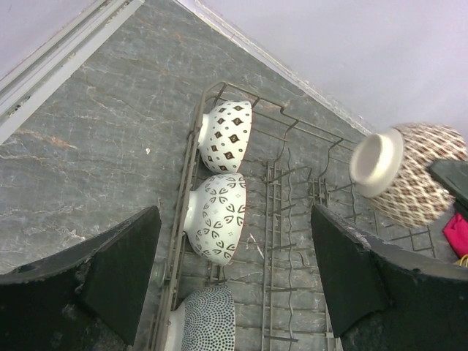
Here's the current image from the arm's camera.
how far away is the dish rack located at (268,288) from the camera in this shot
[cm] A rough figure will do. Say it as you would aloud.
Forty-three centimetres
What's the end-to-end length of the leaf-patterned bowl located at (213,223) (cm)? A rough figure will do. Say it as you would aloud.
Ten centimetres
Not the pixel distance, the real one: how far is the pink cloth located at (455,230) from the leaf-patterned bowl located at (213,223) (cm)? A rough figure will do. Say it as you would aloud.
Sixty-eight centimetres
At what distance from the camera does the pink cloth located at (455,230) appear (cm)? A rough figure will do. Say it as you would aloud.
Sixty-nine centimetres
